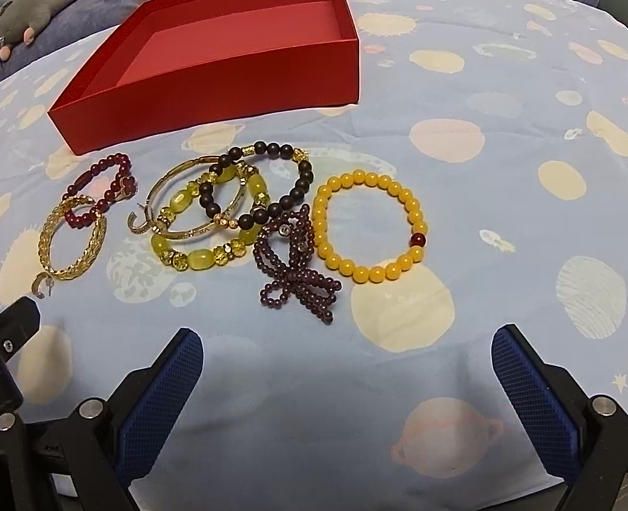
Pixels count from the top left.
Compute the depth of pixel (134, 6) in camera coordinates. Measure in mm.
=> 717 mm
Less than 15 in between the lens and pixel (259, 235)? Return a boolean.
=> true
